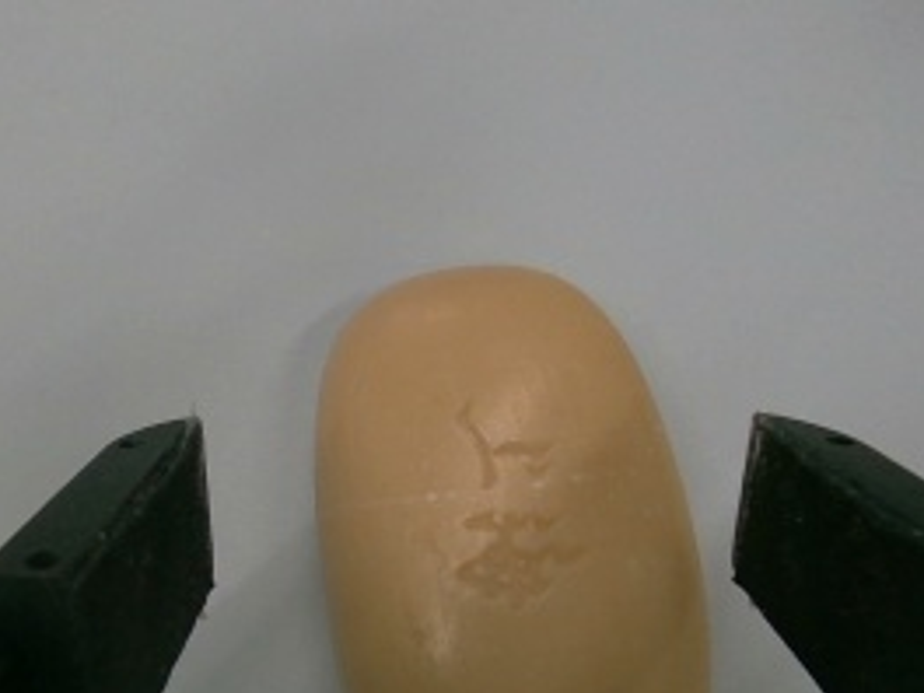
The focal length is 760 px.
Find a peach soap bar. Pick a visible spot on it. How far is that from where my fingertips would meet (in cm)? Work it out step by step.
Where the fingertips would meet: at (460, 470), depth: about 11.4 cm
Peach soap bar: at (512, 540), depth: about 10.9 cm
Forward = object depth - fingertip depth = 10.9 - 11.4 = -0.5 cm
Right of the fingertips: about 0.7 cm
Down from the fingertips: about 1.0 cm
Distance = sqrt(forward^2 + right^2 + down^2) = sqrt((-0.5)^2 + 0.7^2 + 1.0^2) = 1.3 cm
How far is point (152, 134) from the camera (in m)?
0.169
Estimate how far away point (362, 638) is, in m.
0.111
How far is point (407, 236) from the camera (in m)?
0.157
